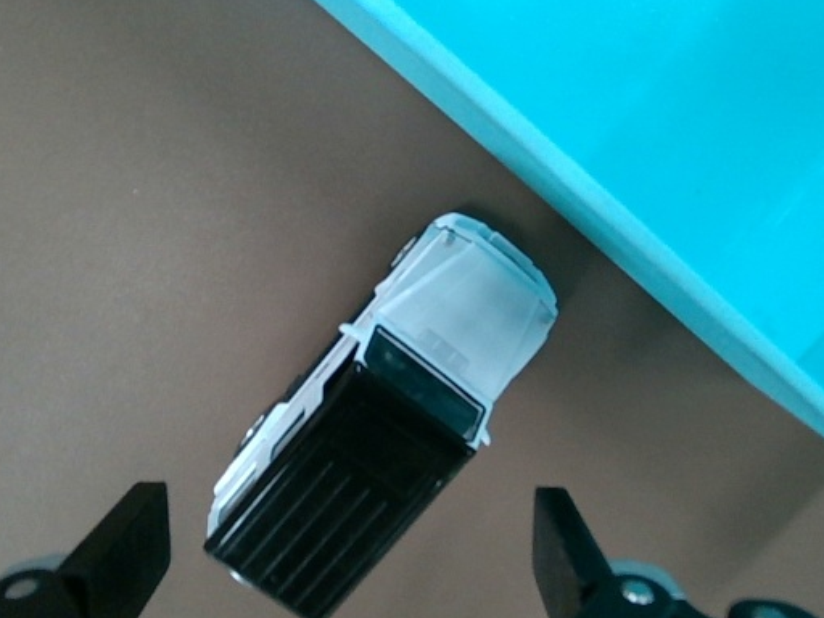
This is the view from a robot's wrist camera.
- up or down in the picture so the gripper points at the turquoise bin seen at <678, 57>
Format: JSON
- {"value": "up"}
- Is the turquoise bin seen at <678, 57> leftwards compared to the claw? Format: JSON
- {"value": false}
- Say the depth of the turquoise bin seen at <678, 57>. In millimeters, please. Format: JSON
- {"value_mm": 203}
